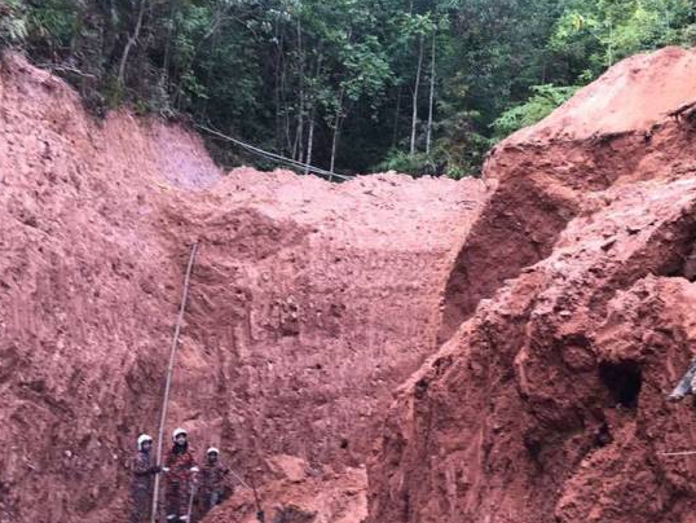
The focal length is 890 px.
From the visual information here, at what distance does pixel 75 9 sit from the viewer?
14.6 meters

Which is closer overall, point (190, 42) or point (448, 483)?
point (448, 483)

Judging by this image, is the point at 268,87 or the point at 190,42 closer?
the point at 190,42

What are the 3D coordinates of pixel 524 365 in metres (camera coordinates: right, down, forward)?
(1.08, 0.64, 5.44)

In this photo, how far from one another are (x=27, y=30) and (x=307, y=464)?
25.4 ft

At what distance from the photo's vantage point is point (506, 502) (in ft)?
18.3

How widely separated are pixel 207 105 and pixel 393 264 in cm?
705

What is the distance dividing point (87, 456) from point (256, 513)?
7.61ft

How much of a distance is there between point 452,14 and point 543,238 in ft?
48.0

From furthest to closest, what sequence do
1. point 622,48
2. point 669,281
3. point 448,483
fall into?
point 622,48 → point 448,483 → point 669,281

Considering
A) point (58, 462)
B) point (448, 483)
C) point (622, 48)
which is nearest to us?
point (448, 483)

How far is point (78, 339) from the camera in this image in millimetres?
11163

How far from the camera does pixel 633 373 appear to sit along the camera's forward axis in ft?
15.3

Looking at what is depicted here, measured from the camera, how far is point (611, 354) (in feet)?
15.3

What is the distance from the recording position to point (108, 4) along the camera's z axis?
1558 centimetres

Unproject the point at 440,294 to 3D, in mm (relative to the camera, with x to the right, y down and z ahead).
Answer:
(1229, 438, 11831)

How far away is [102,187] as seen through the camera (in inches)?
519

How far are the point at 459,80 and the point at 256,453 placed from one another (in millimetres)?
12137

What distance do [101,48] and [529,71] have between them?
1040 centimetres

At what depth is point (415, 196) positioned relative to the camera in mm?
16266

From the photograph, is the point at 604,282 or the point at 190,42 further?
the point at 190,42

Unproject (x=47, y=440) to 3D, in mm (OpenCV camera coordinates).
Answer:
(-3406, 2029, 10090)

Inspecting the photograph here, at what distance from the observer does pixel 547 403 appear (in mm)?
5256
